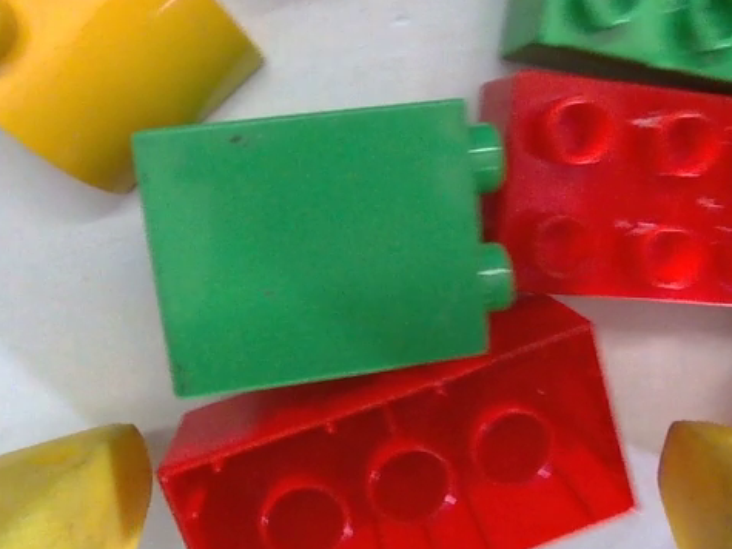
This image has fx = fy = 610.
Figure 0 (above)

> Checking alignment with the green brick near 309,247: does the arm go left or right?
left
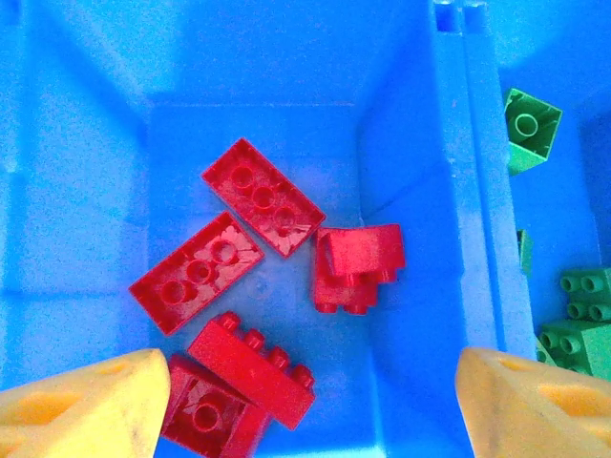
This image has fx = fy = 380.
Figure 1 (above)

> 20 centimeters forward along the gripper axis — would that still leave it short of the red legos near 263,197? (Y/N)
N
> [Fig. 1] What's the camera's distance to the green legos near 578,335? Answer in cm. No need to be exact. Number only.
20
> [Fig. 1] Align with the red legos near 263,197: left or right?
left
